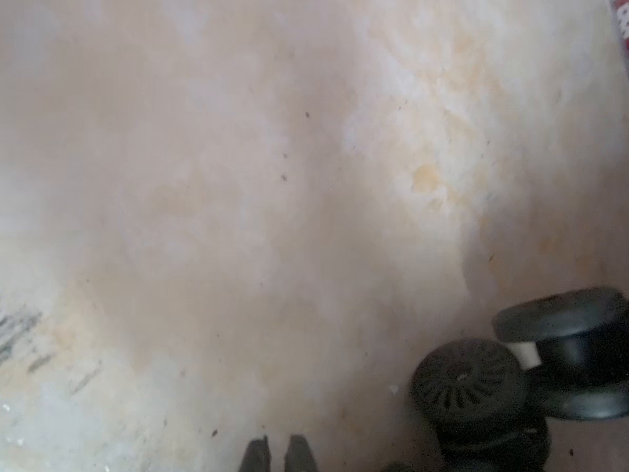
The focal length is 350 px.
Q1. The spot at (275,406) — depth? Report lengths in inches. Leave out the unit.
A1. 6.2

Q2. What's the camera's distance to the spot at (549,205)? Report lengths in inches. Leave out the unit.
A2. 10.6

Q3. Depth estimate for the spot at (99,273), please. Report lengths in inches. Leave out the unit.
A3. 4.9

Q4. Of the two, the spot at (383,352) and the spot at (233,83), which is closest to the camera?
A4. spot at (233,83)

Q5. What's farther from the viewpoint: the spot at (458,293) or the spot at (232,137)?
A5. spot at (458,293)

Q6. Estimate the distance that separates the spot at (275,406) and the spot at (458,293). Report lengths in inches. Leave out the unit.
A6. 5.0

Q7. Roughly how far is the spot at (232,137) from the spot at (549,205) in the actual scene? Report lengths in inches. Leave out the unit.
A7. 9.0

